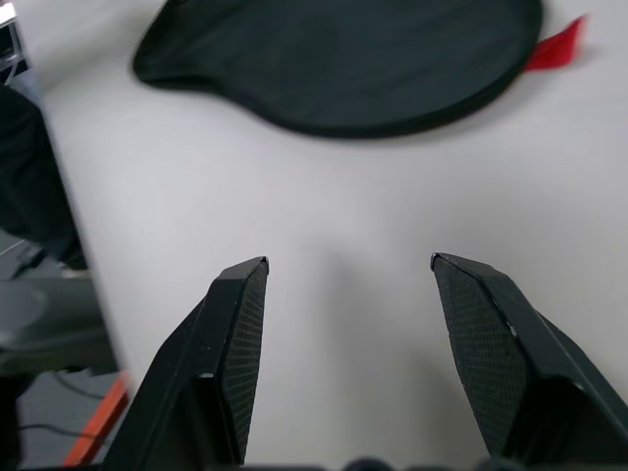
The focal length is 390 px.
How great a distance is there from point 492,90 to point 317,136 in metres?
0.088

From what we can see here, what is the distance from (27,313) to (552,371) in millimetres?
475

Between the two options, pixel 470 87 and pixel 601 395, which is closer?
pixel 601 395

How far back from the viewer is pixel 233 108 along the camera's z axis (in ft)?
0.776

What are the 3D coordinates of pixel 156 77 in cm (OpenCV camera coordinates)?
(-10.8, -11.2, 27.2)

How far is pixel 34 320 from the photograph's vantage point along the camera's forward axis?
39.6 centimetres

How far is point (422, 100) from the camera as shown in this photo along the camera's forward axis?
0.192 metres

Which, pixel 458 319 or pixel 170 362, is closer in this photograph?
pixel 170 362

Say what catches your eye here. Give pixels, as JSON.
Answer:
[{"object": "case", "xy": [343, 60]}]

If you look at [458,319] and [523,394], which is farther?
[458,319]

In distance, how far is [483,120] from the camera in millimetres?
180

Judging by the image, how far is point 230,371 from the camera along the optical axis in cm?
6.5

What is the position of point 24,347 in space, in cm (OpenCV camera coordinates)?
(-28.6, 11.3, 38.4)

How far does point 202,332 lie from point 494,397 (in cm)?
5.4

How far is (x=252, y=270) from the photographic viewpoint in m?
0.086

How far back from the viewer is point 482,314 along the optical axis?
0.074 m

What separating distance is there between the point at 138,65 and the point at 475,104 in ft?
0.789

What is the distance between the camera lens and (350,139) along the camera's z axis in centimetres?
19.9
